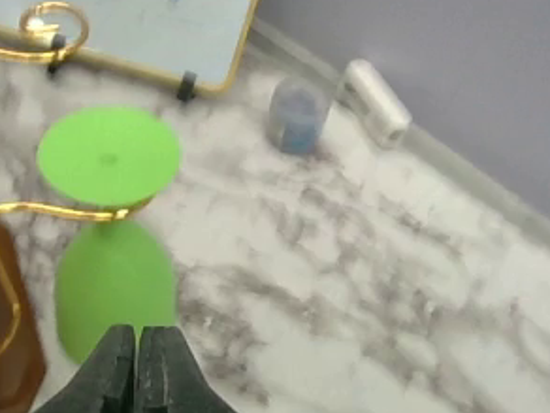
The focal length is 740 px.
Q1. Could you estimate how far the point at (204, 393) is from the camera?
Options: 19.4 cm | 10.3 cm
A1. 10.3 cm

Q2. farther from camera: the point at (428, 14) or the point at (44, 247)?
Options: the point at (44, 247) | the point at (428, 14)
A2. the point at (428, 14)

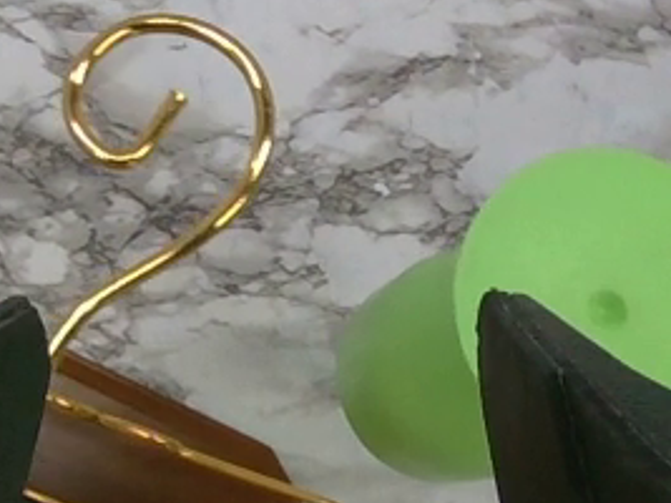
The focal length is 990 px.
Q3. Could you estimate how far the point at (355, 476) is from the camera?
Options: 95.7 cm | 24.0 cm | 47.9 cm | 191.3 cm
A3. 47.9 cm

